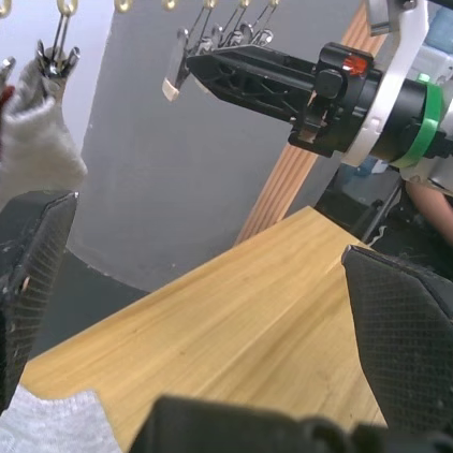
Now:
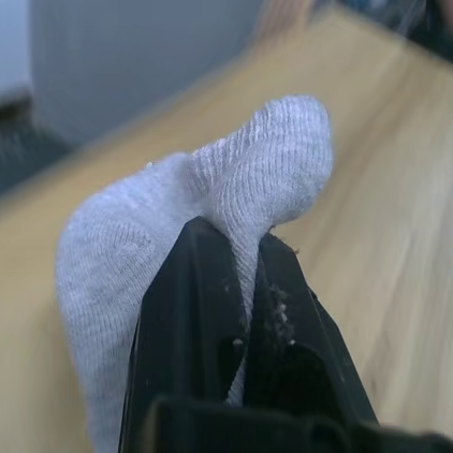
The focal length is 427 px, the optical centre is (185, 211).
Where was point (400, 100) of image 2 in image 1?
[345, 290]
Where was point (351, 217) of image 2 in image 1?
[288, 374]
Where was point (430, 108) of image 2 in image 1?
hidden
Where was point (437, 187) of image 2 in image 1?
[354, 361]
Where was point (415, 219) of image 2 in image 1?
[333, 383]
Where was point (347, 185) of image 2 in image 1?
[290, 350]
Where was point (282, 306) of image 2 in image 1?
on the gripper
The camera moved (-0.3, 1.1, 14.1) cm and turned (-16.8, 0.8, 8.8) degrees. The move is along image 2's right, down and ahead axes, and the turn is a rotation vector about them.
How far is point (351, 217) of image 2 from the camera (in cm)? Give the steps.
Match in image 1: (288, 374)
Lens distortion: small
Without the rotation = (288, 374) rotated by (16.8, -0.8, -8.8) degrees = (289, 226)
Parallax in x = 289 - 351 = -62 px
Pixels from centre = 289 - 185 = 104 px
Depth = (focal length * move right - pixels from centre * move ahead) / parallax = (427 * (-0.3) - 104 * 14.1) / (-62) = (-128.1 - 1466.4) / (-62) = -1594.5 / (-62) = 25.7 cm
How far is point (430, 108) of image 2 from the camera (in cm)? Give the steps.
Match in image 1: hidden, so can't triangulate
Estimated depth: about 35.3 cm
